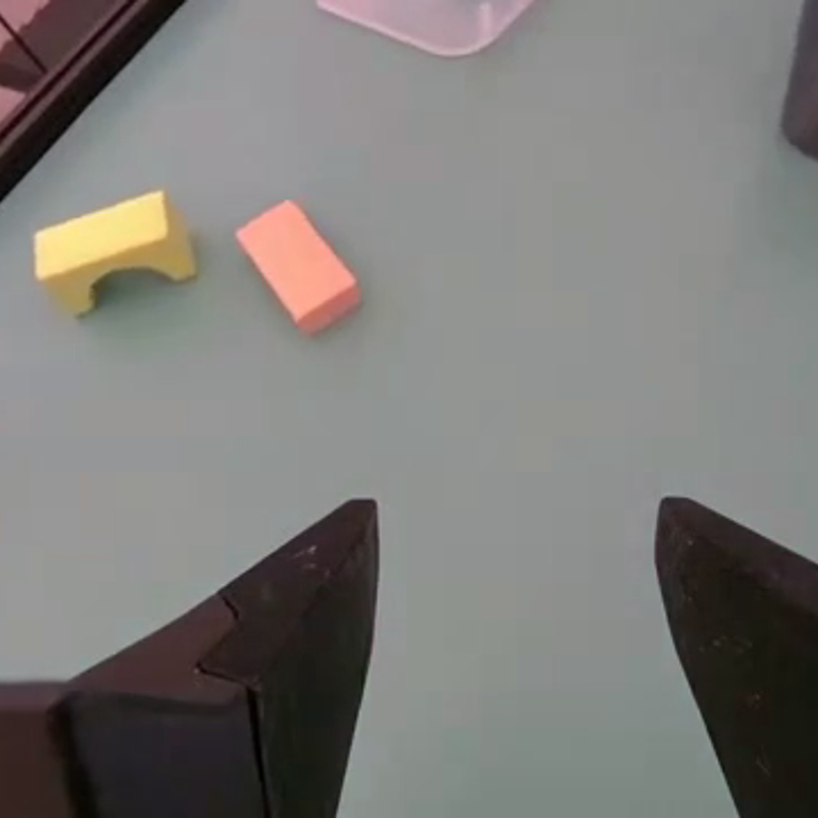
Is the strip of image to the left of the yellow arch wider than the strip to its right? No.
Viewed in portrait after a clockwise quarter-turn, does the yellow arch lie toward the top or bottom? Top.
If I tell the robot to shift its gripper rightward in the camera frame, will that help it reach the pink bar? No.
